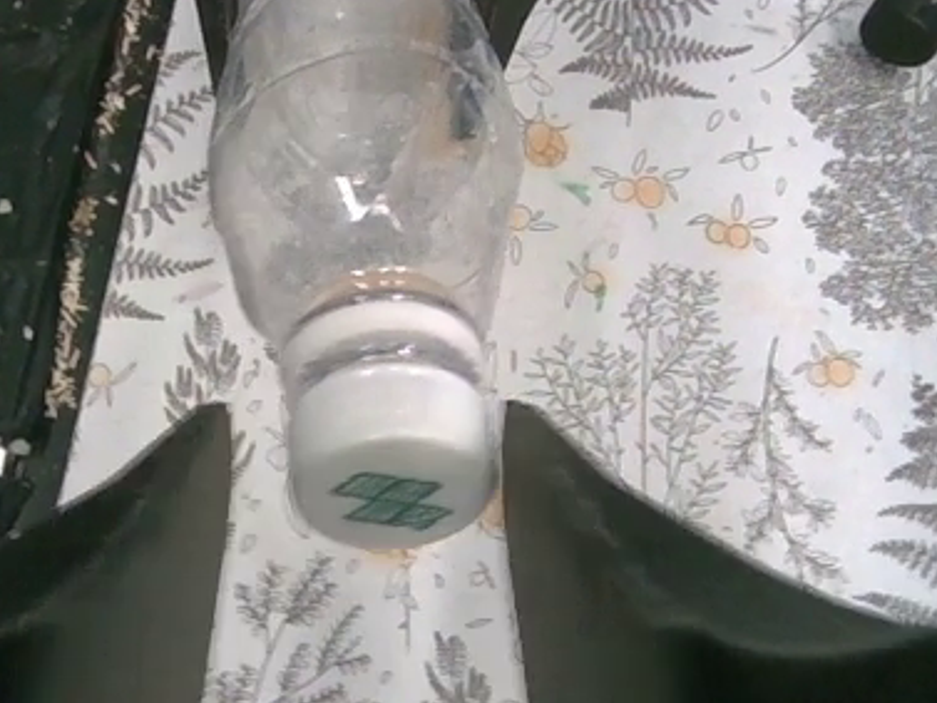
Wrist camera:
Is it wrong to say the white cap at x=388, y=438 isn't to the right of the dark cap at x=913, y=16?
Options: yes | no
no
To find the dark cap at x=913, y=16 in a copy of this photo rotated 180 degrees, should you look on the left or right?
Options: left | right
left
In a depth image where larger numbers mean farther from the camera, which would have the larger value, the white cap at x=388, y=438 or the dark cap at x=913, y=16?
Options: the dark cap | the white cap
the dark cap
If the two objects were slid sideways until they lined up along the camera's line of sight, which would be blocked from view, the white cap at x=388, y=438 or the dark cap at x=913, y=16?
Options: the dark cap | the white cap
the dark cap
